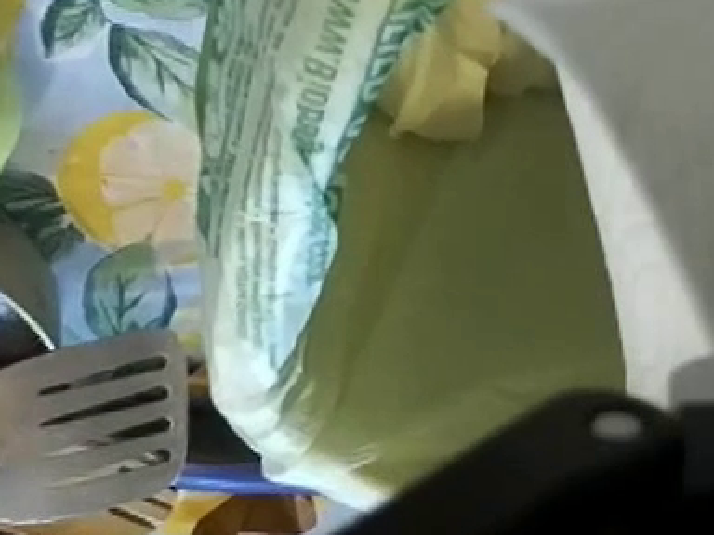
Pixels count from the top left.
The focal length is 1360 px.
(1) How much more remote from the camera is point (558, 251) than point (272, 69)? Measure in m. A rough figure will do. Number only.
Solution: 0.12
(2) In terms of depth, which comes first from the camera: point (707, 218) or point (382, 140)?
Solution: point (707, 218)
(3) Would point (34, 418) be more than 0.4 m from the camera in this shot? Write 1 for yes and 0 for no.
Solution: 1
